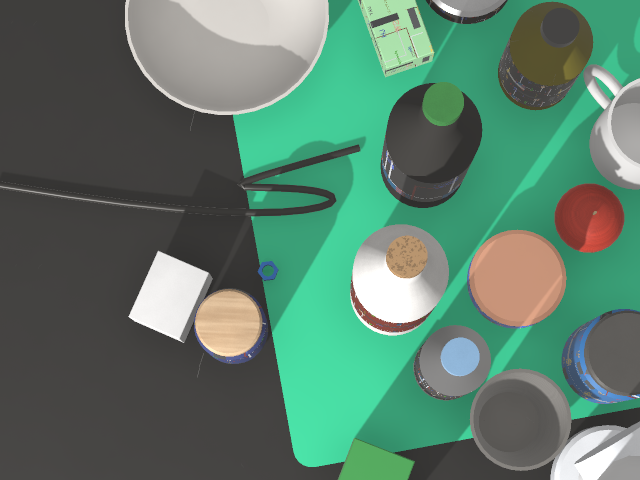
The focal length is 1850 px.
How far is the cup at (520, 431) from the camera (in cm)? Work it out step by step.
Actual span ~ 8.3 cm
Endpoints: (520, 369), (520, 470)
Apparent span = 470 - 369 = 101 px
Distance = focal length * actual span / apparent span = 1850 * 8.3 / 101 = 152.0 cm
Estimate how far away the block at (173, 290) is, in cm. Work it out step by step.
Actual span ~ 6.3 cm
Endpoints: (156, 329), (186, 263)
Apparent span = sqrt((186 - 156)**2 + (329 - 263)**2) = 72 px
Distance = focal length * actual span / apparent span = 1850 * 6.3 / 72 = 161.9 cm
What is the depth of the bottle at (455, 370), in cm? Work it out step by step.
Actual span ~ 5.6 cm
Endpoints: (436, 332), (467, 393)
Apparent span = sqrt((467 - 436)**2 + (393 - 332)**2) = 68 px
Distance = focal length * actual span / apparent span = 1850 * 5.6 / 68 = 152.4 cm
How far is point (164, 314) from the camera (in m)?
1.591
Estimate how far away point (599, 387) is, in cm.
151.2
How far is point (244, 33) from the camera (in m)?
1.670
